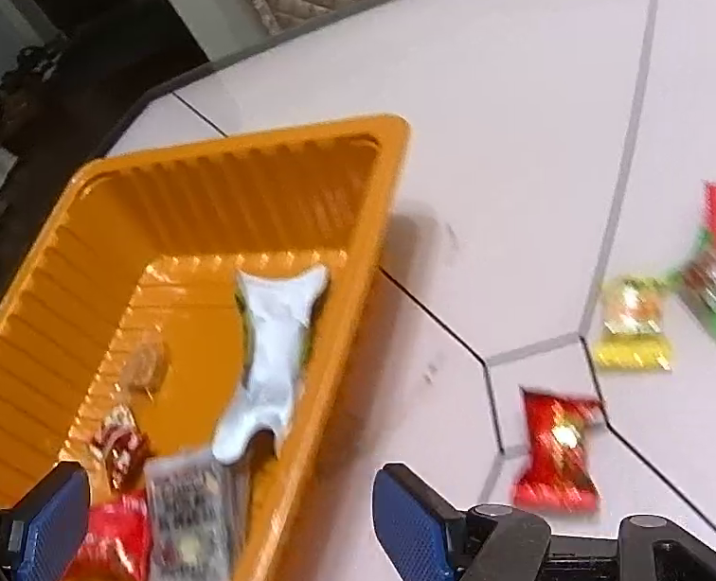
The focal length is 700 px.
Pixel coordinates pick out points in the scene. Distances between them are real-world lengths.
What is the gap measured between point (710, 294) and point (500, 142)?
16.0cm

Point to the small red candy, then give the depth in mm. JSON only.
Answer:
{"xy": [556, 453], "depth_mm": 253}

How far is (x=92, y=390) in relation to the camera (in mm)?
383

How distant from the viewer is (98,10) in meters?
2.870

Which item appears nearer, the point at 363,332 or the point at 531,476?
the point at 531,476

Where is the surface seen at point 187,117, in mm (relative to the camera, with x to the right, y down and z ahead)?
(-132, -138, 538)

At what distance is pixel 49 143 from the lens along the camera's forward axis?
2.333 metres

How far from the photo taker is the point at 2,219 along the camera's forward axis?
7.006 feet

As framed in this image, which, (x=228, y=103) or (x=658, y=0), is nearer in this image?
(x=658, y=0)

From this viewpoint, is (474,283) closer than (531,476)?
No

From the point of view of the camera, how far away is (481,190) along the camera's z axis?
373 mm

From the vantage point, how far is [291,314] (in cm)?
33.9

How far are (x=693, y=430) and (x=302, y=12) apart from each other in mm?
1034

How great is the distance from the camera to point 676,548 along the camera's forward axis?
83 millimetres

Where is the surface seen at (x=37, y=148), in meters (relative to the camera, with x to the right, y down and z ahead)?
(-1.154, -0.532, 2.357)

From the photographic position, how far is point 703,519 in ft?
0.764

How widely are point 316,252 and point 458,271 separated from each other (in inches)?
3.24

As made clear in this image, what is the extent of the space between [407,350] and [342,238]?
0.253ft

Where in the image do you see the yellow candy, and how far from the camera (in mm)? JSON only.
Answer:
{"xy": [632, 321], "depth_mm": 280}
